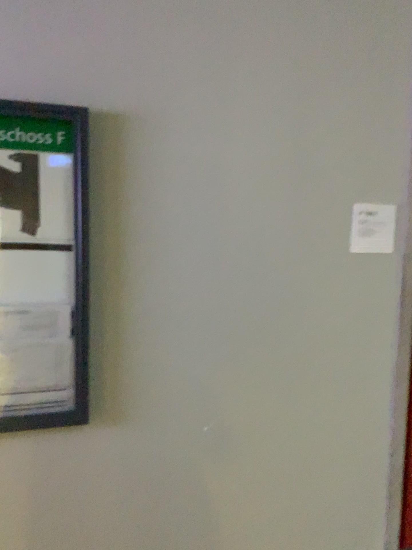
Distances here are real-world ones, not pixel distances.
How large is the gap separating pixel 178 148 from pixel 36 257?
2.17 feet

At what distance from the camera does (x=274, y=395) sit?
1.92m

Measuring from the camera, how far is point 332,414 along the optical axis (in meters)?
2.01

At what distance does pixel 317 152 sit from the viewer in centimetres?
188

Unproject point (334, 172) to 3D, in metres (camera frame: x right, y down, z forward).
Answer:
(0.55, -0.41, 1.91)

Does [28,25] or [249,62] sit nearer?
[28,25]

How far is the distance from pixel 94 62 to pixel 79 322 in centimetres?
93

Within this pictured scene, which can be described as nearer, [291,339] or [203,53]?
[203,53]

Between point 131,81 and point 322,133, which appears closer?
point 131,81

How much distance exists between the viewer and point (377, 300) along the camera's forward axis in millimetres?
2033

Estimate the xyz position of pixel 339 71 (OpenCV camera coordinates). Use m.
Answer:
(0.56, -0.83, 1.87)

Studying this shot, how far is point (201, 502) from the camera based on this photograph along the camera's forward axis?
186cm

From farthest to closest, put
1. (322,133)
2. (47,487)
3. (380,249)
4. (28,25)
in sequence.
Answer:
(380,249) → (322,133) → (47,487) → (28,25)

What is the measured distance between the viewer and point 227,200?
70.3 inches

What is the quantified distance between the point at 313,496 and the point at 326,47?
194 cm

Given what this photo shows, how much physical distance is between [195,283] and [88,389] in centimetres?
57

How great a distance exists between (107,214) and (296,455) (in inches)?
51.8

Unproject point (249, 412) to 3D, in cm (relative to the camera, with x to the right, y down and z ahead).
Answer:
(18, 60, 189)

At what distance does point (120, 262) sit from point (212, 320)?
0.44m

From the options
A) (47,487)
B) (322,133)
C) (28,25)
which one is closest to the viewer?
(28,25)

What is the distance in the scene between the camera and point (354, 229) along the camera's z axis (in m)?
1.96

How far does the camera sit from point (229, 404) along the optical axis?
1.86 metres

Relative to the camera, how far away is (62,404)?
165cm
